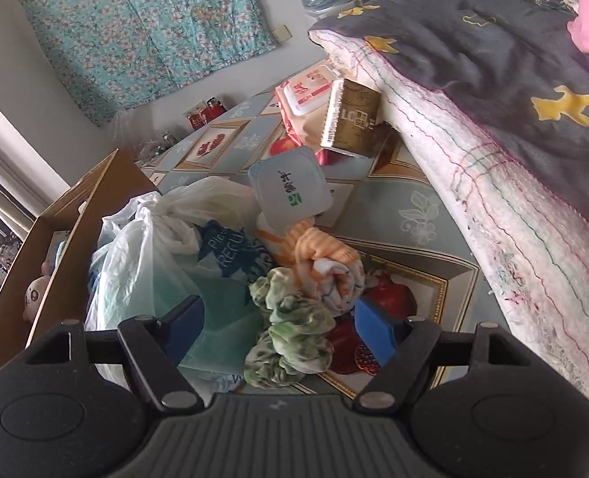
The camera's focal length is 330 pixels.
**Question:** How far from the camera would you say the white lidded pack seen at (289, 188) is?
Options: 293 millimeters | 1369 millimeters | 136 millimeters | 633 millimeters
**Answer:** 293 millimeters

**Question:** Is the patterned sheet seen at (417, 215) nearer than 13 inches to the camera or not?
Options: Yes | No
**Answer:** Yes

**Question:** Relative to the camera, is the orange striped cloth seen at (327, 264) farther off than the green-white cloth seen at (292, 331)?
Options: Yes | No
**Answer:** Yes

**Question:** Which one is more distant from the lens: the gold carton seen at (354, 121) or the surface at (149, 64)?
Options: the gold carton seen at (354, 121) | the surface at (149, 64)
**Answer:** the surface at (149, 64)

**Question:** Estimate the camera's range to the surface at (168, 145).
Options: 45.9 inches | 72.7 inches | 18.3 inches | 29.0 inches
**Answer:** 72.7 inches

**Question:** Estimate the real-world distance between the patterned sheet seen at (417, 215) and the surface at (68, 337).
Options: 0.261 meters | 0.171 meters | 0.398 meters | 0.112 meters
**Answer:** 0.261 meters

